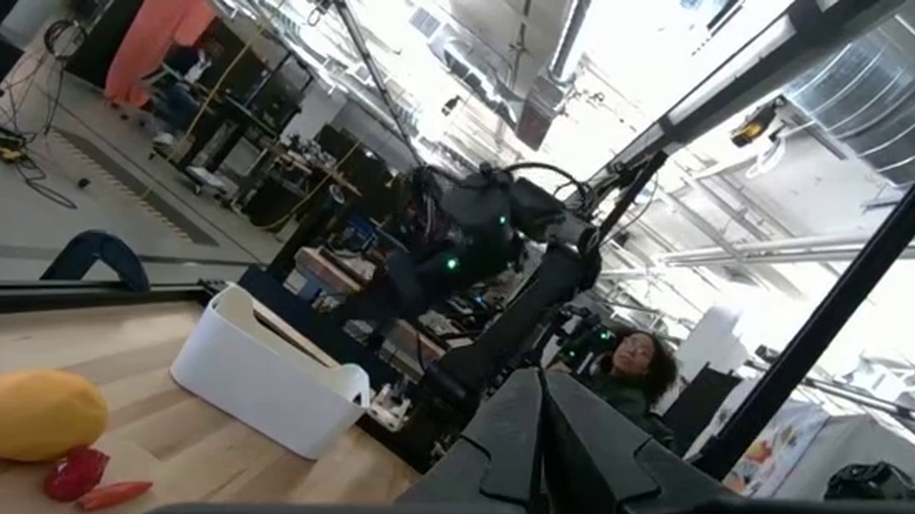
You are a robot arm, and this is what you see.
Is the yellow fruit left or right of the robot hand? left
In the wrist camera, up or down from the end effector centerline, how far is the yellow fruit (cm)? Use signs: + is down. +11.4
